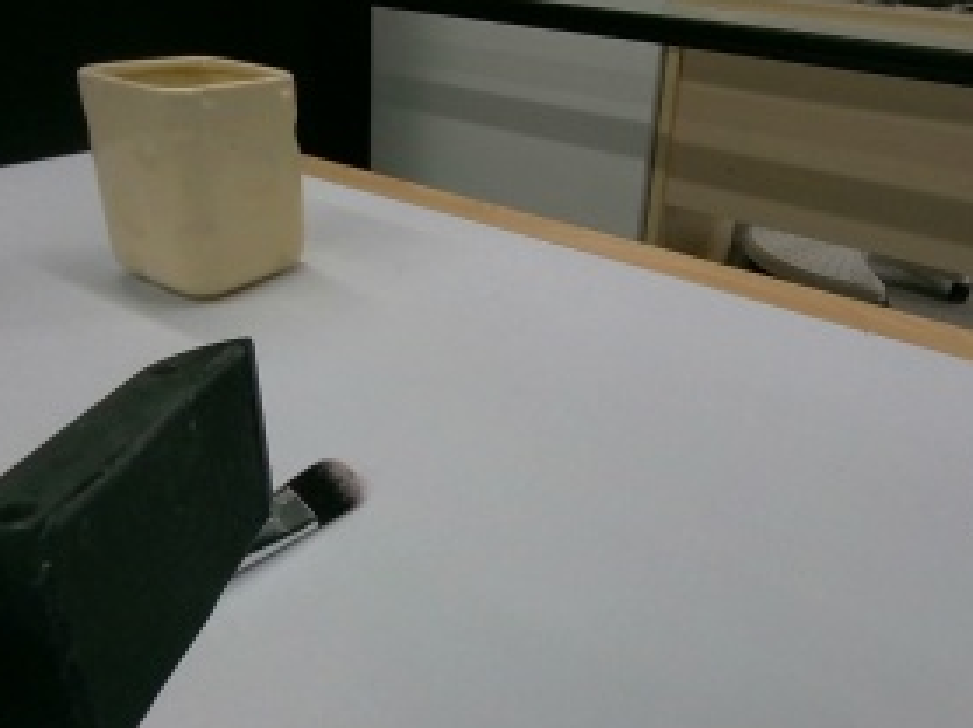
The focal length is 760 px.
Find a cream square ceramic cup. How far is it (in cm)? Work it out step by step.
Location: (187, 113)
Edge pixels: (98, 184), (300, 167)
Size in the image = sqrt((300 - 98)^2 + (184 - 167)^2) = 203 px
Real size: about 10.0 cm
Depth = focal length * real size / size in the image = 760 * 10.0 / 203 = 37.4 cm
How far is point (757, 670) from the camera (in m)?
0.21
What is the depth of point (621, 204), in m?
1.63
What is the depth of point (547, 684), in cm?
20.3
